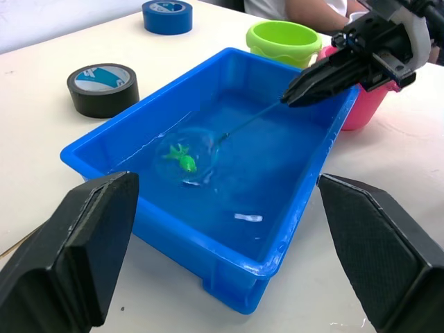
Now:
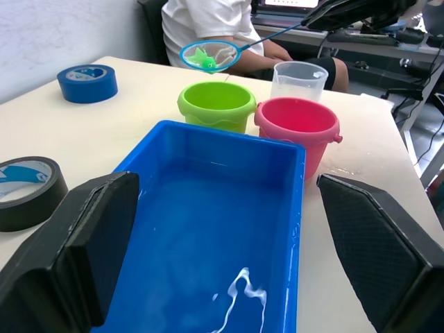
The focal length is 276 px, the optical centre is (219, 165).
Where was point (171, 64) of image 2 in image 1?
[245, 11]
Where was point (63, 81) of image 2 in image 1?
[146, 10]
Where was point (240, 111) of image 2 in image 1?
[304, 49]
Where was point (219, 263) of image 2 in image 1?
[254, 172]
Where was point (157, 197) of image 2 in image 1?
[212, 116]
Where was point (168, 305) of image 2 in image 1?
[205, 190]
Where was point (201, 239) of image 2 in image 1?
[243, 152]
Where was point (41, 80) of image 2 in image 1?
[129, 10]
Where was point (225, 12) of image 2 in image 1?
out of view
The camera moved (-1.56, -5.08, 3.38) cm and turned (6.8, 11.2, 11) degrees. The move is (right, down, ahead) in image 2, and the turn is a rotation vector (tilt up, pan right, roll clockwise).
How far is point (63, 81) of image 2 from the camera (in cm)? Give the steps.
Match in image 1: (146, 10)
Lens distortion: small
With the camera's turn undone = (146, 10) rotated by (-6.8, -11.2, -11) degrees = (64, 62)
Parallax in y = 62 - 81 = -19 px
Pixels from centre = 62 - 165 = -103 px
Depth = (focal length · move down - pixels from centre · move ahead) / parallax = (276 · (-5.08) - (-103) · 3.38) / (-19) = (-1402.08 - (-348.14)) / (-19) = -1053.94 / (-19) = 55.5 cm
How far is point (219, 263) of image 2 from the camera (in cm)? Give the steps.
Match in image 1: (254, 172)
Lens distortion: small
With the camera's turn undone = (254, 172) rotated by (-6.8, -11.2, -11) degrees = (204, 203)
Parallax in y = 203 - 263 = -60 px
Pixels from centre = 203 - 165 = 38 px
Depth = (focal length · move down - pixels from centre · move ahead) / parallax = (276 · (-5.08) - 38 · 3.38) / (-60) = (-1402.08 - 128.44) / (-60) = -1530.52 / (-60) = 25.5 cm
